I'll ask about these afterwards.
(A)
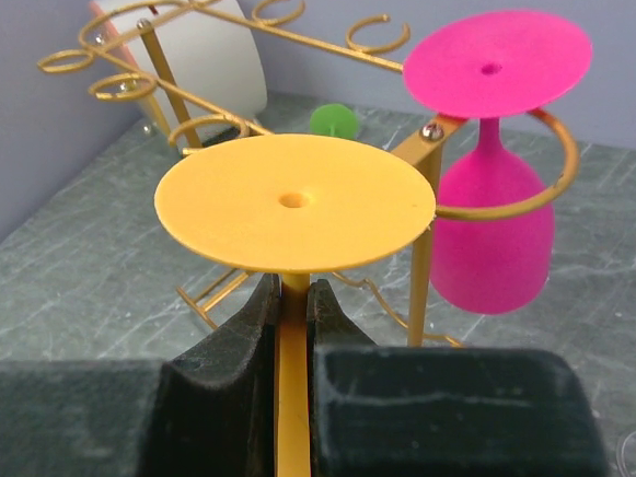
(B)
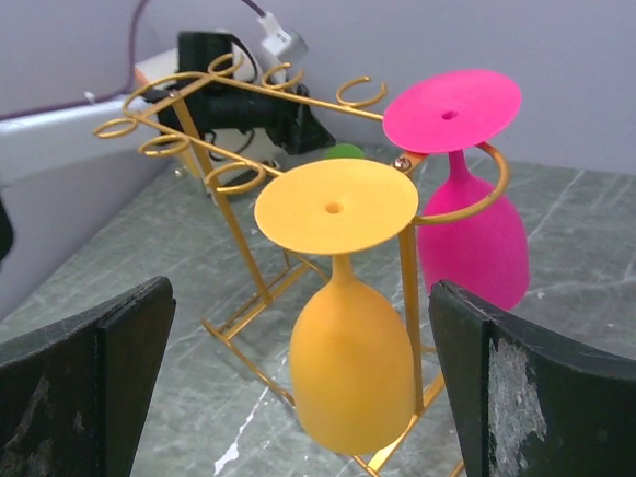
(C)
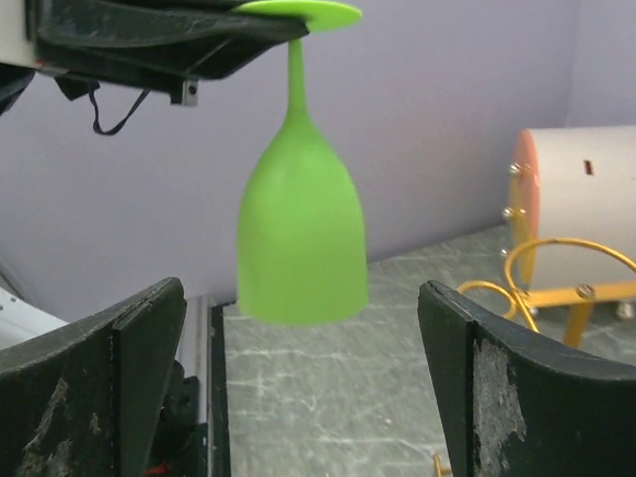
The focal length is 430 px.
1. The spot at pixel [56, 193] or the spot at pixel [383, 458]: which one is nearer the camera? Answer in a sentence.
Depth-wise, of the spot at pixel [56, 193] and the spot at pixel [383, 458], the nearer is the spot at pixel [383, 458].
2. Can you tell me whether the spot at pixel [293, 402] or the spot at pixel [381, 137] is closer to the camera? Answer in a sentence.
Of the spot at pixel [381, 137] and the spot at pixel [293, 402], the one nearer the lens is the spot at pixel [293, 402].
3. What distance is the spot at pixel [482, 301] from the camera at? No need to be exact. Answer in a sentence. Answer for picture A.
Looking through the camera, the spot at pixel [482, 301] is about 283 mm away.
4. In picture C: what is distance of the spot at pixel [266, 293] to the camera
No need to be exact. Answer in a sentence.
The depth of the spot at pixel [266, 293] is 243 mm.
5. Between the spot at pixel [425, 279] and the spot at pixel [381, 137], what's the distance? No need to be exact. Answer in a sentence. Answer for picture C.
The Euclidean distance from the spot at pixel [425, 279] to the spot at pixel [381, 137] measures 258 mm.
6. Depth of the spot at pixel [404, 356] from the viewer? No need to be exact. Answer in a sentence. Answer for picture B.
Measured from the camera, the spot at pixel [404, 356] is 253 mm away.
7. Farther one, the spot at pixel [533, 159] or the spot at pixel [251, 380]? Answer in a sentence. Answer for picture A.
Of the spot at pixel [533, 159] and the spot at pixel [251, 380], the more remote from the camera is the spot at pixel [533, 159].
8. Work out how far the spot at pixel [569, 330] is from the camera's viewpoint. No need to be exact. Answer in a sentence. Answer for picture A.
From the lens, the spot at pixel [569, 330] is about 443 mm away.
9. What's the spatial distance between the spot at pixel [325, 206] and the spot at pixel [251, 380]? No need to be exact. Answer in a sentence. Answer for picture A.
The spot at pixel [325, 206] and the spot at pixel [251, 380] are 59 mm apart.
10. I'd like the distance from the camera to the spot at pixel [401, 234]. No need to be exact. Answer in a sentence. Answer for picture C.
The spot at pixel [401, 234] appears at a camera distance of 839 mm.
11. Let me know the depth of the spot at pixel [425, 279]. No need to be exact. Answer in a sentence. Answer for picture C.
The distance from the camera to the spot at pixel [425, 279] comes out to 757 mm.
